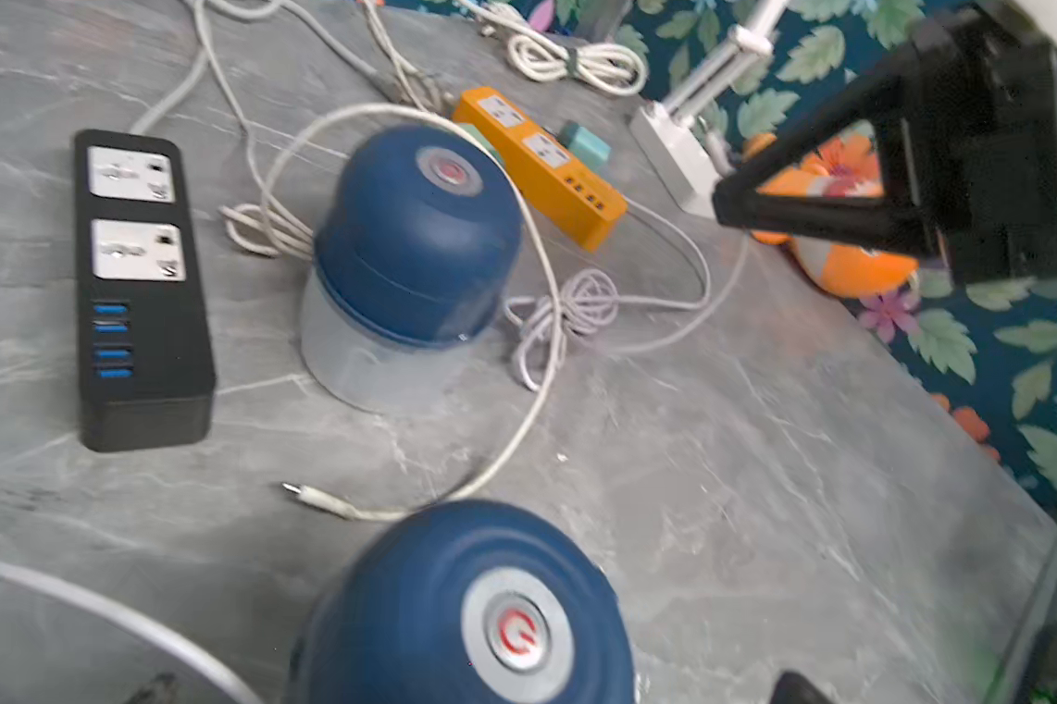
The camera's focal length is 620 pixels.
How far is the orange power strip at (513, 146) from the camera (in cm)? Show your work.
Actual size ≈ 15.7 cm
Edge pixels: (460, 100), (611, 230)
Apparent size = √((611 − 460)² + (230 − 100)²) = 199 px
Distance from the camera = focal length × actual size / apparent size = 620 × 15.7 / 199 = 48.9 cm
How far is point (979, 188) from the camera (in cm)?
18.4
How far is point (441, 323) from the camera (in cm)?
26.3
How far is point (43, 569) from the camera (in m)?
0.214
